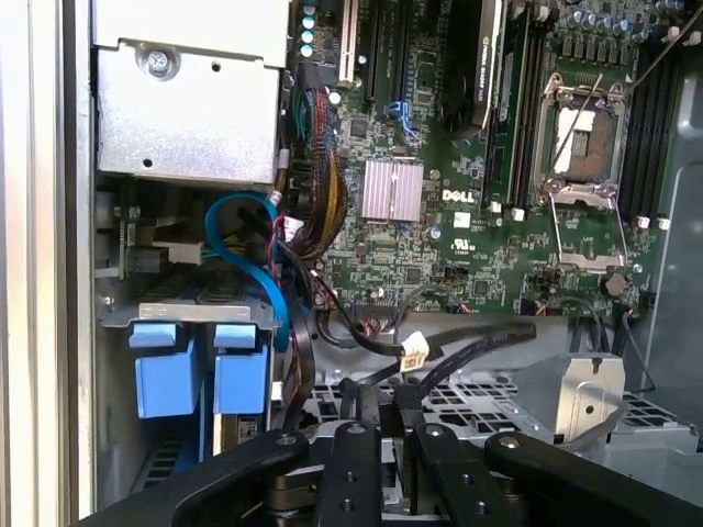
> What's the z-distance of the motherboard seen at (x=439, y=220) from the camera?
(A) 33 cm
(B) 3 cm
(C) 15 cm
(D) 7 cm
(A)
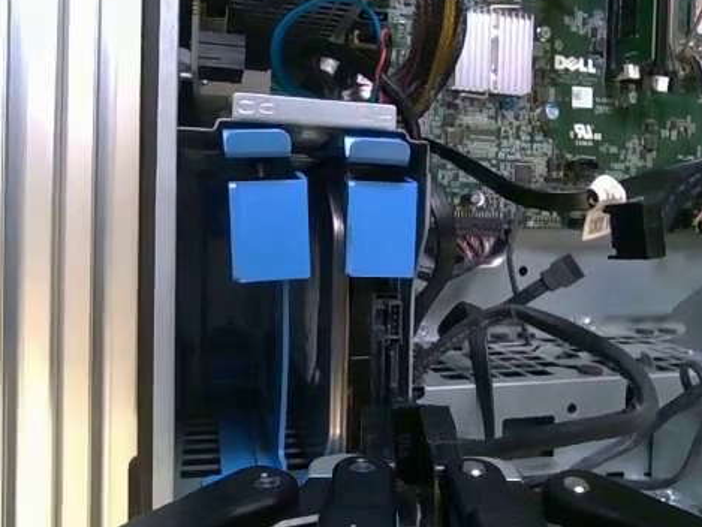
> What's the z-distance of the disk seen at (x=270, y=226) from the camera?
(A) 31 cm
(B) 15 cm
(B)
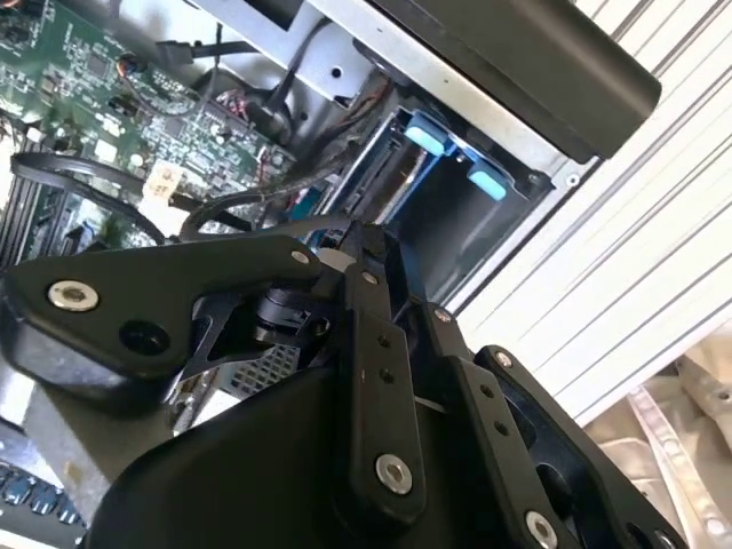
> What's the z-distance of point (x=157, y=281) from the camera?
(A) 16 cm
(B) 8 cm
(B)
